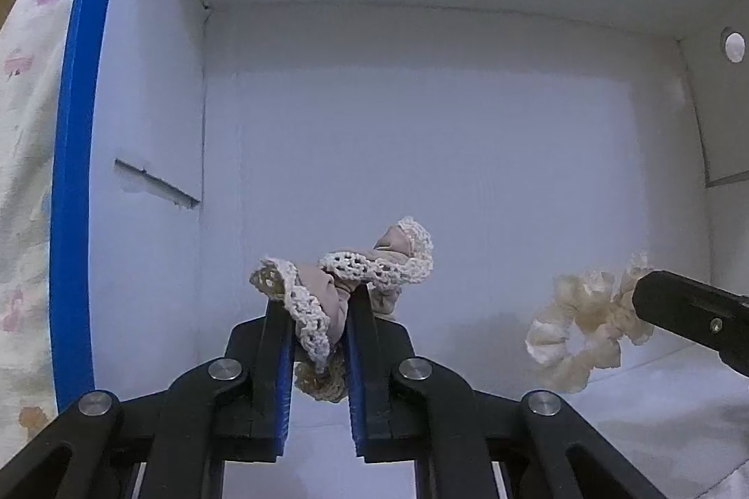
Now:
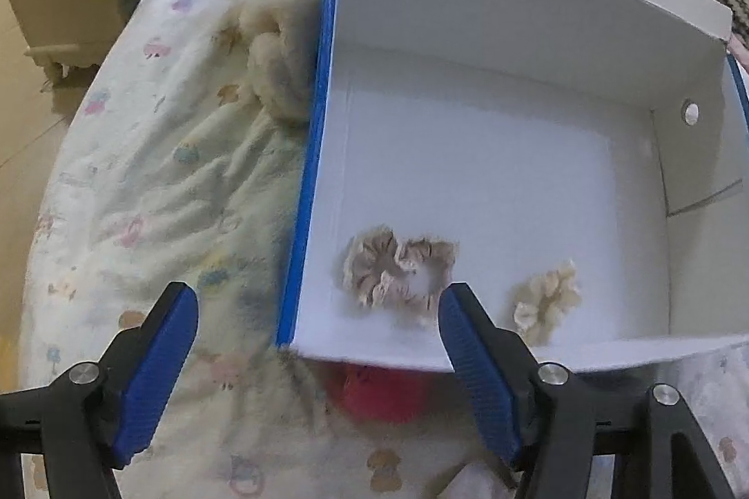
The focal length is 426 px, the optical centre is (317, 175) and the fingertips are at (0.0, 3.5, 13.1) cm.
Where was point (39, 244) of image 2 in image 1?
out of view
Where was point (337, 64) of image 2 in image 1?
[209, 37]
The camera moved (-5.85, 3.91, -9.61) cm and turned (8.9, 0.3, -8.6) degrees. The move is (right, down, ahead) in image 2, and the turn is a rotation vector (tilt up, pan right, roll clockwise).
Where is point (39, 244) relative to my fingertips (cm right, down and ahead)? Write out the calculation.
In image 1: out of view, so can't triangulate
Depth by eye ≈ 26.5 cm
Right of the camera ≈ -20.7 cm
Down from the camera ≈ 5.2 cm
Offset = (right, down, depth) − fingertips = (-20.7, 5.2, 26.5) − (0.0, 3.5, 13.1) = (-20.7, 1.7, 13.4) cm
Between the fingers? no
